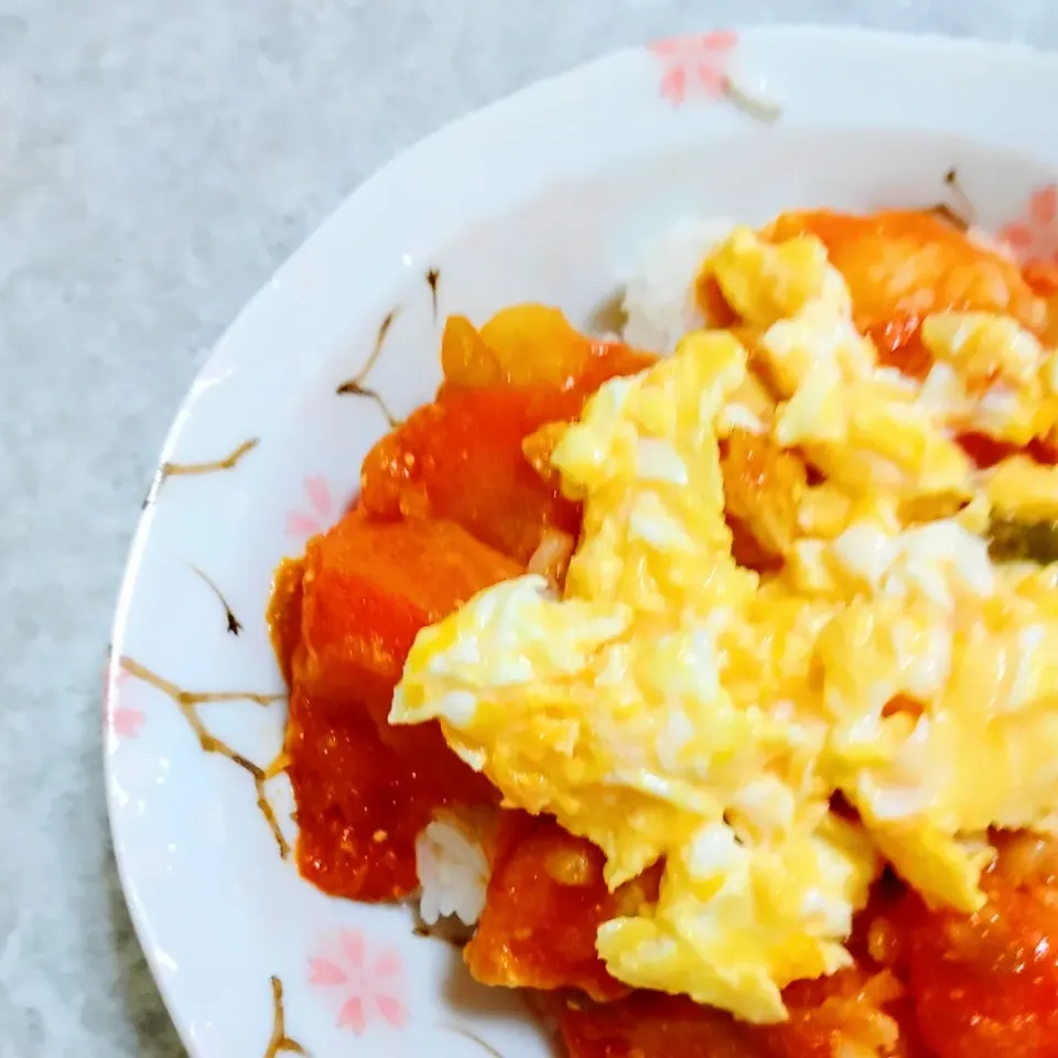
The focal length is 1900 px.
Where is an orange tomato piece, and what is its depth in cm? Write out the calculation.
Pixel: (356, 693)
Opposite edges: (356, 895), (382, 525)
Span in the image = sqrt((382 - 356)^2 + (895 - 525)^2) = 371 px
True span: about 6.0 cm
Distance from the camera = focal length * true span / span in the image = 1900 * 6.0 / 371 = 30.7 cm
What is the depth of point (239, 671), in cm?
30.7
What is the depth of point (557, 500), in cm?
30.4
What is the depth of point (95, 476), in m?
0.36
